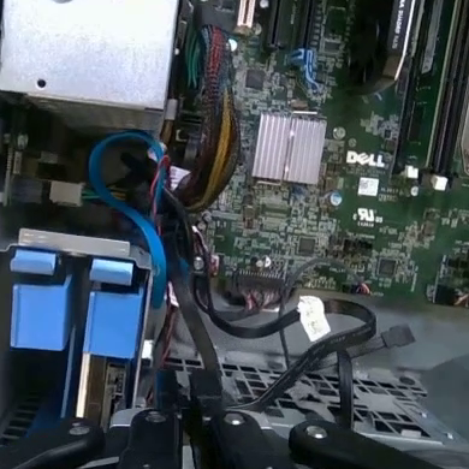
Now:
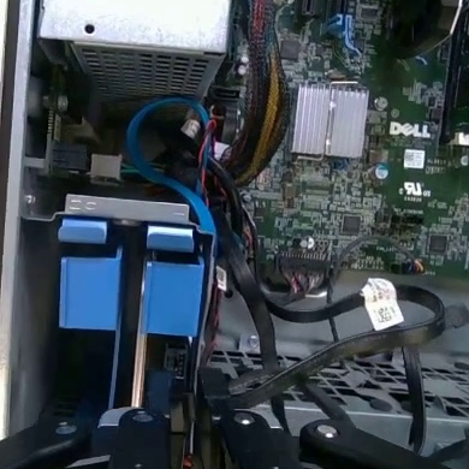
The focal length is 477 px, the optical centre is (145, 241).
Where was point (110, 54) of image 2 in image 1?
[62, 103]
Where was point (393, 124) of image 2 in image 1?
[350, 153]
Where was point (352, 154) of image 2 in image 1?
[310, 180]
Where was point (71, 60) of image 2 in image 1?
[29, 103]
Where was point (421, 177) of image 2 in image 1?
[374, 204]
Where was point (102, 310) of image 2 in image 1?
[50, 333]
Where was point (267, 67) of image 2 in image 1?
[220, 106]
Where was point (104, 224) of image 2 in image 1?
[53, 256]
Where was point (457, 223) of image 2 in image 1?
[406, 248]
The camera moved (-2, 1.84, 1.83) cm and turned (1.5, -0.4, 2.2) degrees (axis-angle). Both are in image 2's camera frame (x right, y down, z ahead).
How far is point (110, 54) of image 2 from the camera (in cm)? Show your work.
Same point in image 1: (62, 103)
Lens distortion: small
Corrected for the turn = (62, 103) rotated by (-1.5, 0.4, -2.2) degrees = (61, 120)
Disparity in y = 120 - 54 = 66 px
Pixels from centre = 120 - 241 = -121 px
Depth = (focal length · move down - pixels from centre · move ahead) / disparity = (477 · 1.84 - (-121) · 1.83) / 66 = (877.68 - (-221.43)) / 66 = 1099.11 / 66 = 16.7 cm
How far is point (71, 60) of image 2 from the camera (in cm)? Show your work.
Same point in image 1: (29, 103)
Lens distortion: small
Corrected for the turn = (29, 103) rotated by (-1.5, 0.4, -2.2) degrees = (28, 121)
Disparity in y = 121 - 60 = 61 px
Pixels from centre = 121 - 241 = -120 px
Depth = (focal length · move down - pixels from centre · move ahead) / disparity = (477 · 1.84 - (-120) · 1.83) / 61 = (877.68 - (-219.6)) / 61 = 1097.28 / 61 = 18.0 cm
